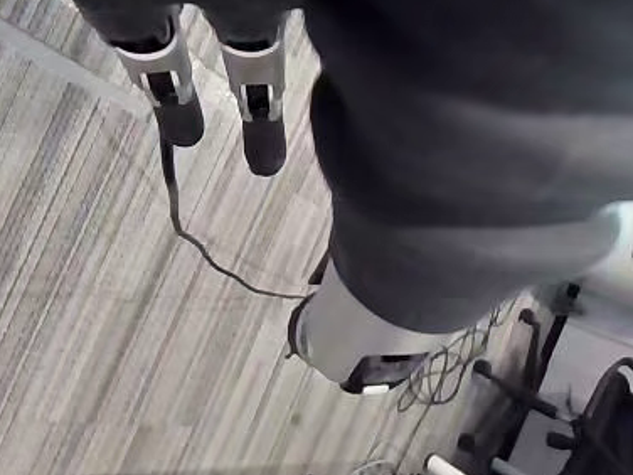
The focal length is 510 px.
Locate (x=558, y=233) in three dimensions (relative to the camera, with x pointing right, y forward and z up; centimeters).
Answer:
(3.5, 7.3, 0.1)

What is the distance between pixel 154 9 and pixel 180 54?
50 mm

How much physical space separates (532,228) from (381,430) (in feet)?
5.398

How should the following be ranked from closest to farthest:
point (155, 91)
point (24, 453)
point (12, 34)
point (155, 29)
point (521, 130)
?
1. point (521, 130)
2. point (155, 29)
3. point (155, 91)
4. point (12, 34)
5. point (24, 453)

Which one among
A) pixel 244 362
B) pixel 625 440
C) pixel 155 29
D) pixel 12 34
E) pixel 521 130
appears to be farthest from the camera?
pixel 625 440

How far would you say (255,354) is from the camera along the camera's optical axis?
108.1 cm

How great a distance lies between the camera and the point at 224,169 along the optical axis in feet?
2.934

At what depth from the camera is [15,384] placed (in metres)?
0.753

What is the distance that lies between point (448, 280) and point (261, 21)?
0.202 ft

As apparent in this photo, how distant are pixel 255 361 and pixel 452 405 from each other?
1089 mm

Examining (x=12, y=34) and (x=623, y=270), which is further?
(x=623, y=270)

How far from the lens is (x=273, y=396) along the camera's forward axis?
3.830 ft

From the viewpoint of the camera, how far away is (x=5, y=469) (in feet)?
2.557

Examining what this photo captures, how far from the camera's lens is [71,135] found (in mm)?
701

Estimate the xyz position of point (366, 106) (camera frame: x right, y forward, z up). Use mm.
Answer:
(6, 62, 16)

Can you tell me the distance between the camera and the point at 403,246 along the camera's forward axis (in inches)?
3.01

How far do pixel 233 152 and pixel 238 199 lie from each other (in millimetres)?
88

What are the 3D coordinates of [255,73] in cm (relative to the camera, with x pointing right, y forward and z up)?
(-1.7, 13.8, 4.4)

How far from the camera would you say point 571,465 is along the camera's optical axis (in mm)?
1637

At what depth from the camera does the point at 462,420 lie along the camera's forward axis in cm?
200.8

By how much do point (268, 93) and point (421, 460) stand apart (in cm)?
197.2

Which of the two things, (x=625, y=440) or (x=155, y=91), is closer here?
(x=155, y=91)

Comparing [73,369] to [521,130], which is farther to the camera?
[73,369]
